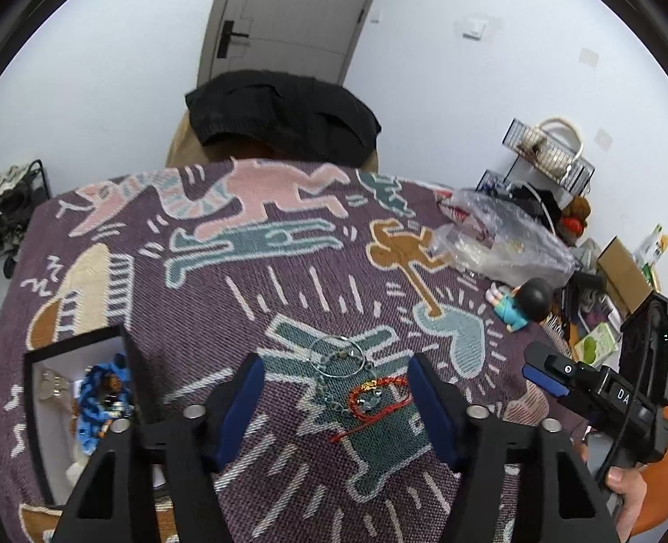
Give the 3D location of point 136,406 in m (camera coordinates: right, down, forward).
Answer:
(-0.115, 0.077, 0.114)

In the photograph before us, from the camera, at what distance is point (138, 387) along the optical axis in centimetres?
12.9

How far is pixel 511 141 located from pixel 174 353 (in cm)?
89.7

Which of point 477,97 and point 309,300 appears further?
point 477,97

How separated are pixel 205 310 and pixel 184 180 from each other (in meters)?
0.23

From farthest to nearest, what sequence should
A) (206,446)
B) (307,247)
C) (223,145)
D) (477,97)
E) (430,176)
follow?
(430,176), (477,97), (223,145), (307,247), (206,446)

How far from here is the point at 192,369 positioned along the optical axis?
0.20m

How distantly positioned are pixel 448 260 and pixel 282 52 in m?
1.53

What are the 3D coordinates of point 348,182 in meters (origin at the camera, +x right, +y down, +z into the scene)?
(0.026, -0.159, 0.469)

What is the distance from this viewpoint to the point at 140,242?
0.889 feet

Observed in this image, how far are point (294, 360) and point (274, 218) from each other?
0.694ft

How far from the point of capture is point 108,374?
0.469ft

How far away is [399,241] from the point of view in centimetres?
40.7

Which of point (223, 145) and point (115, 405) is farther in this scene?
point (223, 145)

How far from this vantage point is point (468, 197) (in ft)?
1.45

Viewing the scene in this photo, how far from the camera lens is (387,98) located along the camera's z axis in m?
1.18

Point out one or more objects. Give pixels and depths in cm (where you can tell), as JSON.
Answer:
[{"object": "patterned purple cloth", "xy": [287, 266], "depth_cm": 30.9}, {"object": "black jacket", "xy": [283, 109], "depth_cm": 54.8}, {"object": "black box", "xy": [32, 421]}, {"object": "crumpled clear plastic bag", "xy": [501, 239]}, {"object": "thin wire ring", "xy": [337, 356]}, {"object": "red string bracelet", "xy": [376, 400]}]

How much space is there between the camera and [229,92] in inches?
19.16
